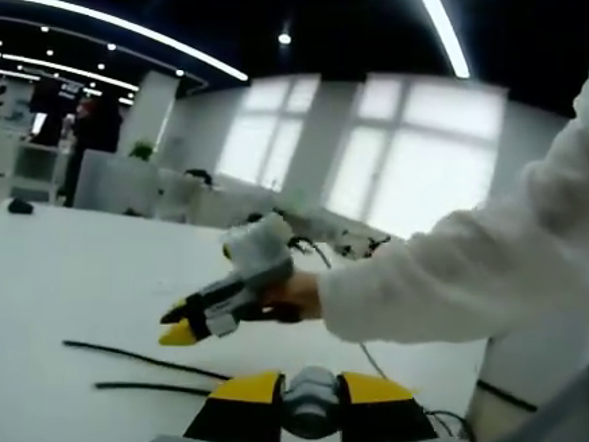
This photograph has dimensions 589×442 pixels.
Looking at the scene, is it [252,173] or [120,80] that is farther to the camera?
[120,80]

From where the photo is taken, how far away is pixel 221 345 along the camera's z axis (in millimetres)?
431

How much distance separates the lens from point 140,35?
3244 mm

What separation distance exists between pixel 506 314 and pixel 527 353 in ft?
7.851

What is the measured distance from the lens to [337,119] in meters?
3.102

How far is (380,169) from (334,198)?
58.9cm

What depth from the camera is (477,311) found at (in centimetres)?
21.5

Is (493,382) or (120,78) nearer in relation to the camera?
(493,382)

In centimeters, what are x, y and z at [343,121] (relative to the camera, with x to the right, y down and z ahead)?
(53.3, -112.3, 304.9)

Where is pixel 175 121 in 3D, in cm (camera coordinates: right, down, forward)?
(-265.8, -225.3, 575.0)

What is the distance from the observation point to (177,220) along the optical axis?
2333 millimetres

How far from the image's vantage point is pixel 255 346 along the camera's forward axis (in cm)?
46.3

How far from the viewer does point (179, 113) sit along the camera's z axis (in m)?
5.710

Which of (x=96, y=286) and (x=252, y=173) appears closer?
(x=96, y=286)

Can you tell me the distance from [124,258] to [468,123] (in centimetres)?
272.7

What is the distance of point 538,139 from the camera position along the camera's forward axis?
1712mm

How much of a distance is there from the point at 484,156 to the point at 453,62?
863 mm

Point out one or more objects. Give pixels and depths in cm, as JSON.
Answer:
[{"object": "gland", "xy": [312, 398], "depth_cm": 8.1}]
